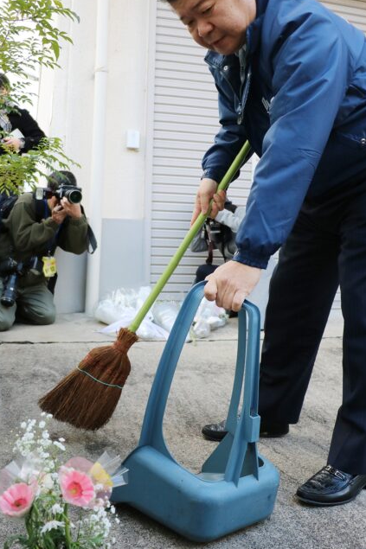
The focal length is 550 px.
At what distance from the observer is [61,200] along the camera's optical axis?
4007 mm

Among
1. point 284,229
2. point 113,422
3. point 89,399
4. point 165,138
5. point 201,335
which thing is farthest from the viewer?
point 165,138

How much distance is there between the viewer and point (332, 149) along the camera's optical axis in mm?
1663

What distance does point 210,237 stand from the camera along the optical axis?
4799 mm

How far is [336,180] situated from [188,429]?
3.83ft

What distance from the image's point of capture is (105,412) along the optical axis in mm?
1944

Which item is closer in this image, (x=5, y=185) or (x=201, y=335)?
(x=5, y=185)

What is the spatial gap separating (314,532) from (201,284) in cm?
76

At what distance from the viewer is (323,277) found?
6.67 ft

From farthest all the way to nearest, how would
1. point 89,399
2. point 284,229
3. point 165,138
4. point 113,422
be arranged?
1. point 165,138
2. point 113,422
3. point 89,399
4. point 284,229

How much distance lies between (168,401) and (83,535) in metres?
1.51

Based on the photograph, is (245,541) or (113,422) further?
(113,422)

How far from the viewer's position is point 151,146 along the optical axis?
4819 millimetres

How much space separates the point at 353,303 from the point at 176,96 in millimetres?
3632

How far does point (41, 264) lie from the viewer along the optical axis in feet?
14.4

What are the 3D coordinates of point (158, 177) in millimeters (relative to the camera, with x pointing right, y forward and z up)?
(-215, 4898, 862)

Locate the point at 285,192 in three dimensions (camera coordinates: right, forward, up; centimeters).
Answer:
(26, 143, 21)

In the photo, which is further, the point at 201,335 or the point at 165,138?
the point at 165,138

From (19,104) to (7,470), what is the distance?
1643mm

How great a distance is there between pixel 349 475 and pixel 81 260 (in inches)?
133

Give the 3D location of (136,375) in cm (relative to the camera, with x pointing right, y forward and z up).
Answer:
(-25, 298, -54)

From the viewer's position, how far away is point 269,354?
2137mm

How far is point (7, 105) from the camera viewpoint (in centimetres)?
211
